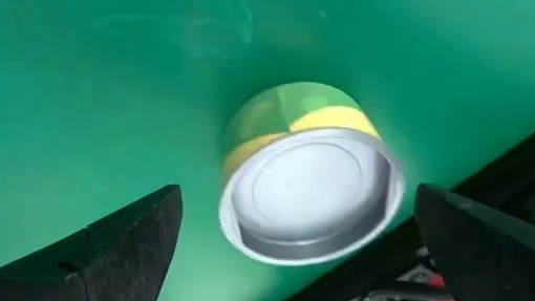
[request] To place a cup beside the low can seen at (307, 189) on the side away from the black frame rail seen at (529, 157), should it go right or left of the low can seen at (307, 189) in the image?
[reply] left
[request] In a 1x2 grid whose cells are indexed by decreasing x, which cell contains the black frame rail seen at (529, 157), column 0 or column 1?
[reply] column 0
